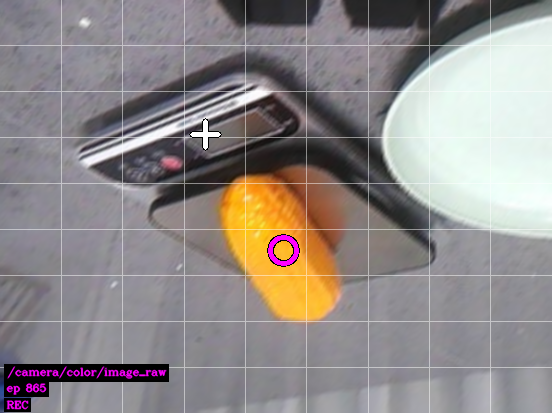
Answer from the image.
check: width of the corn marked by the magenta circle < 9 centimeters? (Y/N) Y.
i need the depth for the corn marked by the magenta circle 41.6 centimeters.
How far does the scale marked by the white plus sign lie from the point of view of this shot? 41.1 centimeters.
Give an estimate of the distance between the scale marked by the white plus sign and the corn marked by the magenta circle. 7.6 centimeters.
